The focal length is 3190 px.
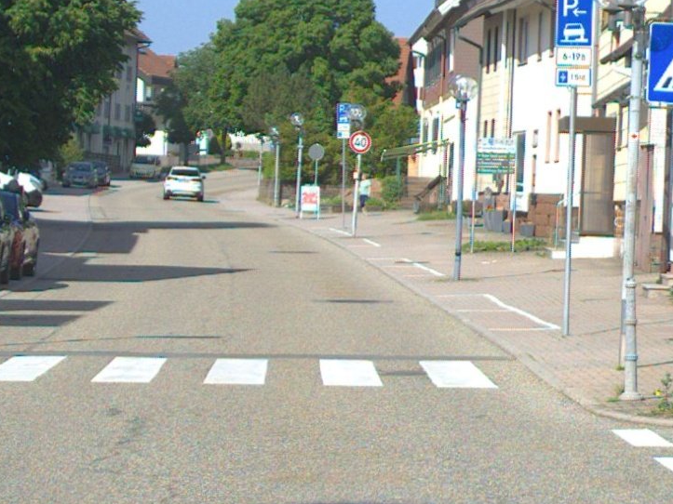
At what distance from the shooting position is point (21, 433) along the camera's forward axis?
20.8 m

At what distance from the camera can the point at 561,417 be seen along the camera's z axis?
76.0ft

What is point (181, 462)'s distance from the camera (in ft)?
61.0

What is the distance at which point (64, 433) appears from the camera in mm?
20915

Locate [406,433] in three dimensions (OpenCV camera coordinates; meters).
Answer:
(0.46, 1.19, 20.98)

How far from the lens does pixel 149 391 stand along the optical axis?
25.3 m

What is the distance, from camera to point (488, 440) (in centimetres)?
2047

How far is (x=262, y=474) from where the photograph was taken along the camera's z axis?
1776cm

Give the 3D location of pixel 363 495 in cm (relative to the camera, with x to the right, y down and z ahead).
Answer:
(14, 124, 1635)

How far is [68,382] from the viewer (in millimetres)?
26624

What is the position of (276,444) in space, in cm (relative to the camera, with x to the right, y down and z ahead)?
(-37, 120, 2018)

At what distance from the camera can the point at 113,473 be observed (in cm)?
1784
